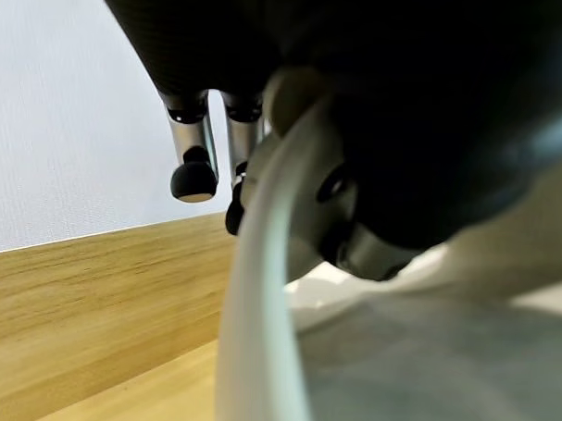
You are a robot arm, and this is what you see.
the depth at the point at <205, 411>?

127 mm

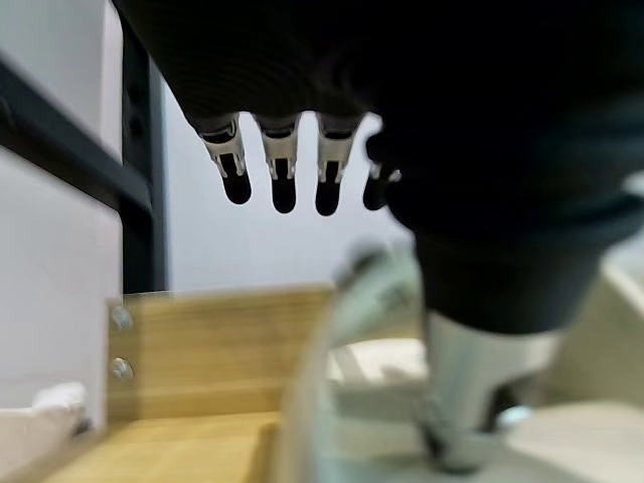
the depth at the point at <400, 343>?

131 mm

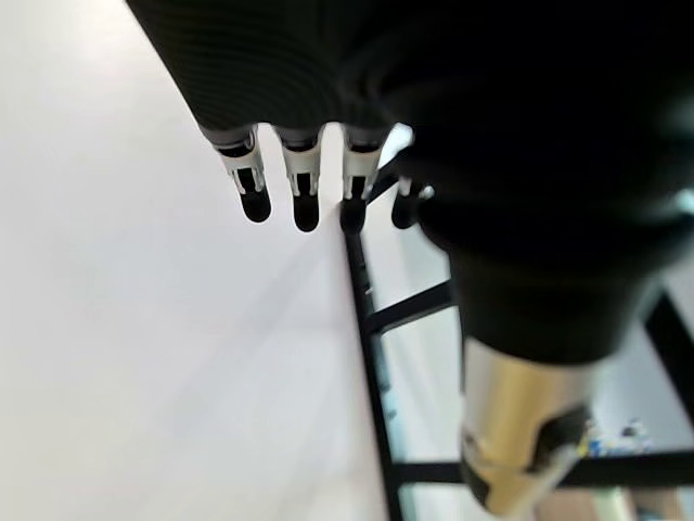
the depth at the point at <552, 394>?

66 mm

